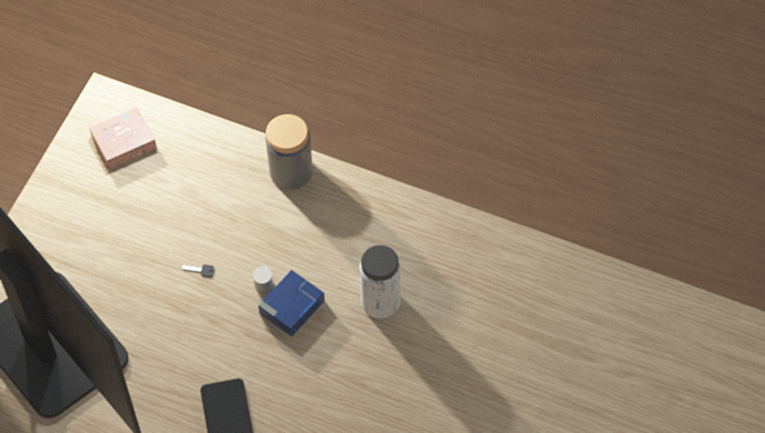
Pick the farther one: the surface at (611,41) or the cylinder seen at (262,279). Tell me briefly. Farther: the surface at (611,41)
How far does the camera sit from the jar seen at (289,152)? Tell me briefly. Roughly 9.8 feet.
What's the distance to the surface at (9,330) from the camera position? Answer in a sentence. It's roughly 9.7 feet from the lens.
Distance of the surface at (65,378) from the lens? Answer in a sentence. I'd say 9.6 feet.
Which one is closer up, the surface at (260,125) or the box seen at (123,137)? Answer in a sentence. That would be the box seen at (123,137).
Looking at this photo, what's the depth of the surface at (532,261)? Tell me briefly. Close to 9.9 feet.
